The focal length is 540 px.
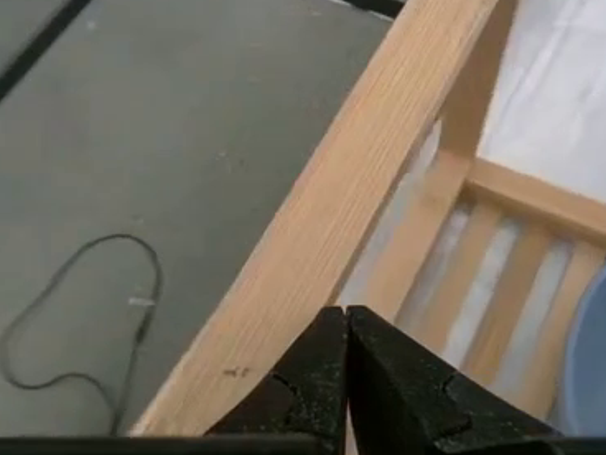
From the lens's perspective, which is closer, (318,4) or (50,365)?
(50,365)

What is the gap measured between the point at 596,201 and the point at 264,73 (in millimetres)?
1340

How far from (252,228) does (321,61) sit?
0.542 metres

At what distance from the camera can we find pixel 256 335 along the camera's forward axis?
117 millimetres

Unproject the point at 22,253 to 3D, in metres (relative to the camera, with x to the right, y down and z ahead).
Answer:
(-0.720, 0.065, 1.346)

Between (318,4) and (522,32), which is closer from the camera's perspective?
(522,32)

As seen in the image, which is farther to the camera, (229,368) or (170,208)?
(170,208)

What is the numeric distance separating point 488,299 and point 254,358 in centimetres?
18.1

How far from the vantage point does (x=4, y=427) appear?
3.783 ft

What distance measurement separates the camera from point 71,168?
1.445m

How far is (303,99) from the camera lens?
1.458 meters

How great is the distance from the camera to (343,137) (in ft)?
0.456

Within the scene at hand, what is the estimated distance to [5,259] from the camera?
4.403ft

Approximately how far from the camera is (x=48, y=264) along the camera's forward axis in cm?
132.2

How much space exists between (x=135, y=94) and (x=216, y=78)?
240 mm

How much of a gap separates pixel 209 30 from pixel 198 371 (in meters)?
1.647

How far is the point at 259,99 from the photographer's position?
1475 millimetres

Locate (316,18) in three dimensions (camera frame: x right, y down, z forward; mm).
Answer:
(40, -616, 1589)

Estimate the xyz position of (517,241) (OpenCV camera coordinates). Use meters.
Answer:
(0.110, 0.007, 0.276)

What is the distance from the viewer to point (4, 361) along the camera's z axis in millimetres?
1222

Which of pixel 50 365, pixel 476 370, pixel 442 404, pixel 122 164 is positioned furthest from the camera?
pixel 122 164

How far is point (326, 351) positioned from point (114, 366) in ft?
4.000

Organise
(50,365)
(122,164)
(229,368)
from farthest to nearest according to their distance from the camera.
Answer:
(122,164) → (50,365) → (229,368)
